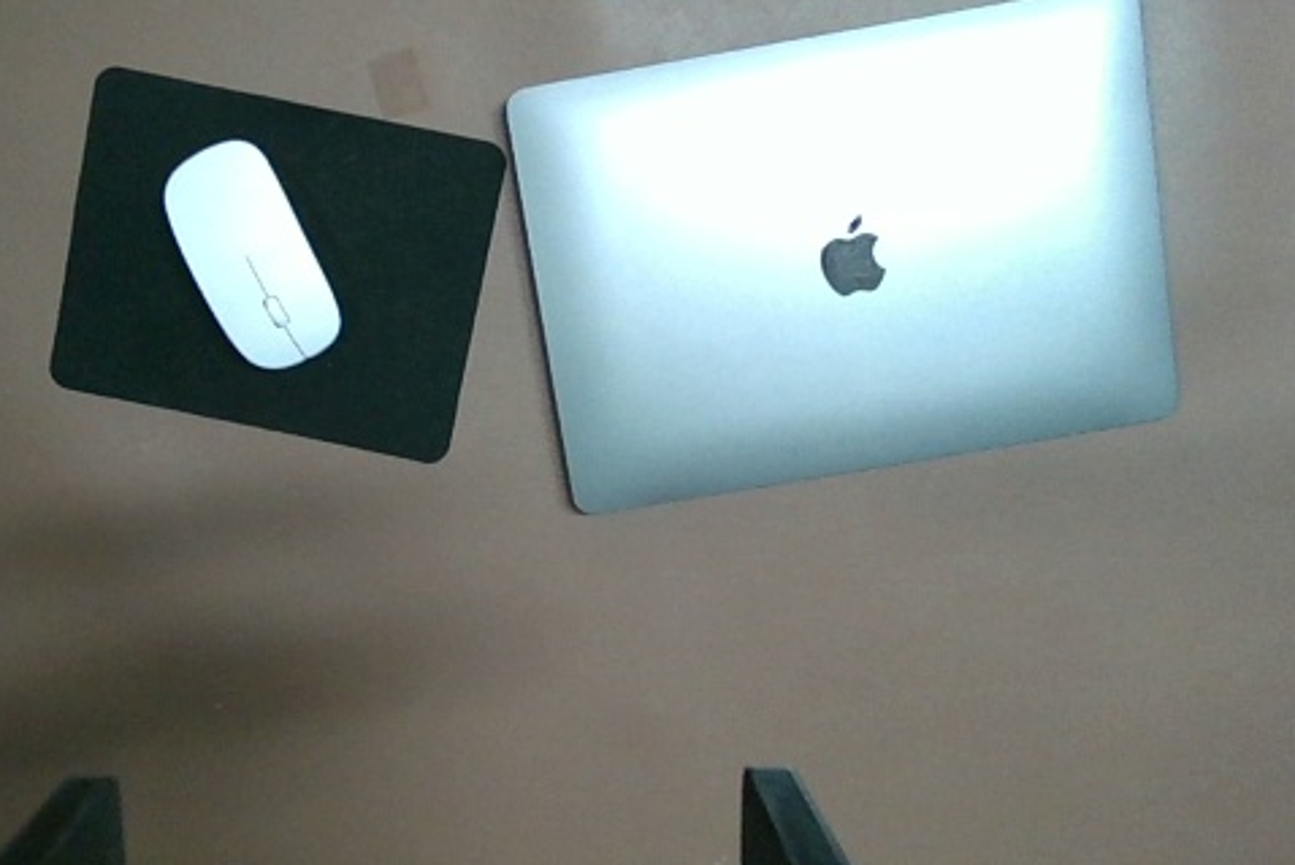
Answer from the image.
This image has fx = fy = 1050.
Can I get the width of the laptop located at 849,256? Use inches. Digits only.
8.3
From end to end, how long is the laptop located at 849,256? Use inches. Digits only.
11.9
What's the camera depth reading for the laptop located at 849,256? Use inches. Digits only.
20.1
